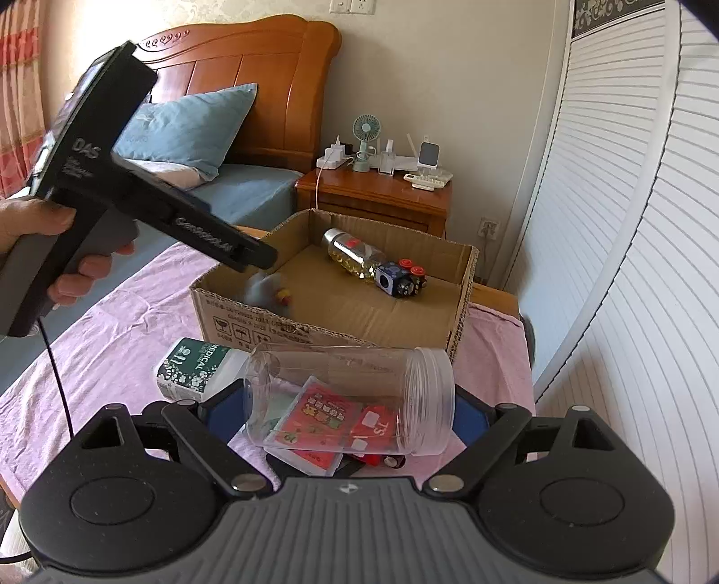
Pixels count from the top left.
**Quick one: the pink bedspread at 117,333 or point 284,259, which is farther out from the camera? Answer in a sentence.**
Point 284,259 sits farther back.

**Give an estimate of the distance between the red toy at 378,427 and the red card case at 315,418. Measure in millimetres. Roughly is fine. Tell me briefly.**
Looks like 23 millimeters.

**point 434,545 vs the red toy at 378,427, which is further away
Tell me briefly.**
The red toy at 378,427, by depth.

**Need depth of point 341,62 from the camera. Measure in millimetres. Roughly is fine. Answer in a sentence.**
The depth is 1023 millimeters.

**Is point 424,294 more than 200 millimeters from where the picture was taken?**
yes

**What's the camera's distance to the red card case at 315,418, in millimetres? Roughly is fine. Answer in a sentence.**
The depth is 119 millimeters.

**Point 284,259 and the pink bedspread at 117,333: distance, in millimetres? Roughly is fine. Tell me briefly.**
245 millimeters or so.

